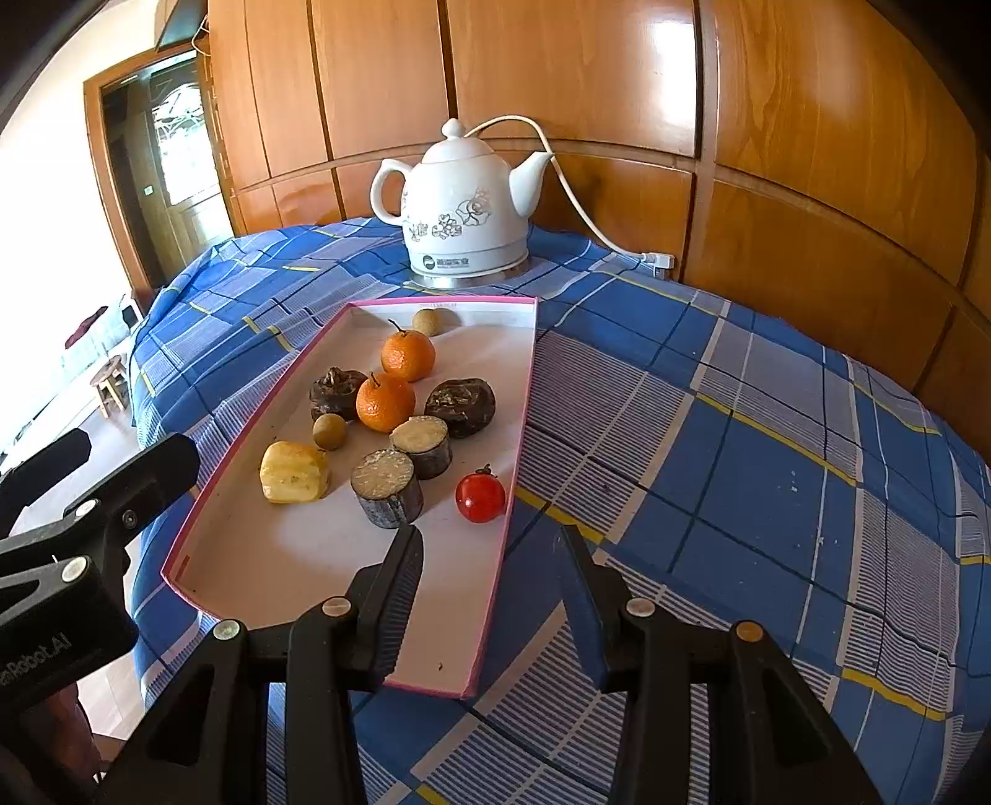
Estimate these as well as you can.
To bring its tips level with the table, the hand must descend 6.5 centimetres.
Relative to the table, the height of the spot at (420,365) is 1.8 centimetres.
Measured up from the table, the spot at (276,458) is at 3.0 centimetres.
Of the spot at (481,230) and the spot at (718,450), the spot at (718,450) is lower.
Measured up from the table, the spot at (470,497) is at 2.2 centimetres.
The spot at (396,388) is 3.3 centimetres above the table.
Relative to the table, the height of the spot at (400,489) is 3.1 centimetres.
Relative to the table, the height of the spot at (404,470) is 3.0 centimetres.
